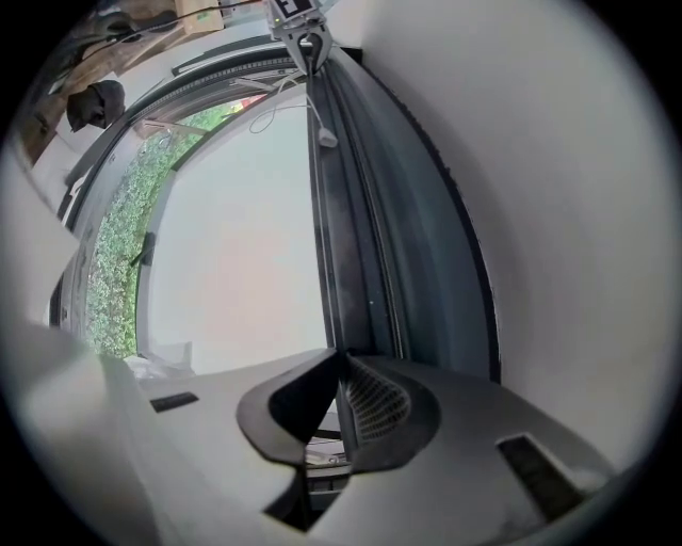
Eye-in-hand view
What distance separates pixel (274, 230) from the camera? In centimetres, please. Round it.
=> 26 centimetres
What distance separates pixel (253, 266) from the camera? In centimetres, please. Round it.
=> 25 centimetres
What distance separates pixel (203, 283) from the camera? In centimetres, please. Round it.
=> 29 centimetres
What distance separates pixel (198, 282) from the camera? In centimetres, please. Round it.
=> 29 centimetres
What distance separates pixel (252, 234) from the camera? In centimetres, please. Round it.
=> 27 centimetres
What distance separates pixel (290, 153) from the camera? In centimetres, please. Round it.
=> 30 centimetres
